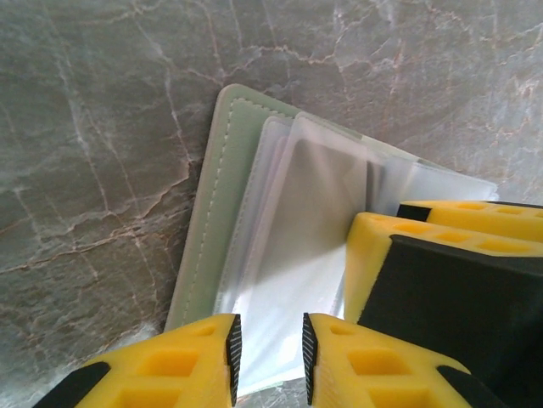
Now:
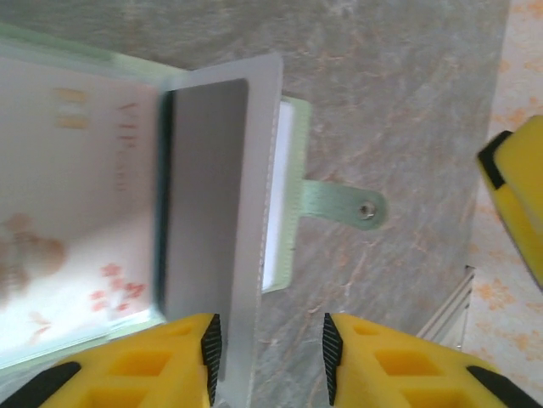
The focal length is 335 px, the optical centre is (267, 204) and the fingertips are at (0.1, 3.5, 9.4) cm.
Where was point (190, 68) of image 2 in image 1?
[413, 136]
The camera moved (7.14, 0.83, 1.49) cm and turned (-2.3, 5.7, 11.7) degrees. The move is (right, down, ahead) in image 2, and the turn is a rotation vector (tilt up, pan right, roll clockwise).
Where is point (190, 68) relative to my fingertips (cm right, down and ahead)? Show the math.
In image 1: (413, 136)
Lens distortion: small
With the camera's turn undone = (413, 136) rotated by (2.3, -5.7, -11.7) degrees = (359, 100)
Parallax in x = 359 - 190 = 169 px
Pixels from centre = 359 - 267 = 92 px
Depth = (focal length · move right - pixels from centre · move ahead) / parallax = (335 · 7.14 - 92 · 1.49) / 169 = (2391.9 - 137.08) / 169 = 2254.82 / 169 = 13.3 cm
Right of the camera = (x - centre x) · depth / focal length = (190 - 267) · 13.3 / 335 = -3.1 cm
Down from the camera = (y - centre y) · depth / focal length = (68 - 204) · 13.3 / 335 = -5.4 cm
Offset = (right, down, depth) - fingertips = (-3.1, -5.4, 13.3) - (0.1, 3.5, 9.4) = (-3.2, -8.9, 3.9) cm
Between the fingers? no
